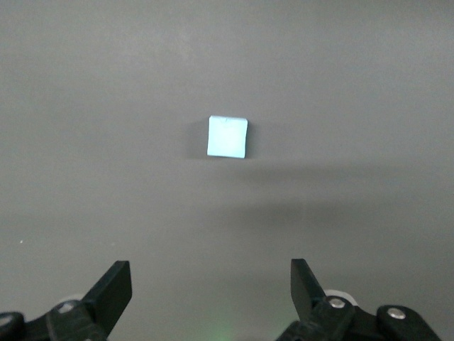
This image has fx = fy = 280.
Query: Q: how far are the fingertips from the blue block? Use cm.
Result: ~29.9 centimeters.
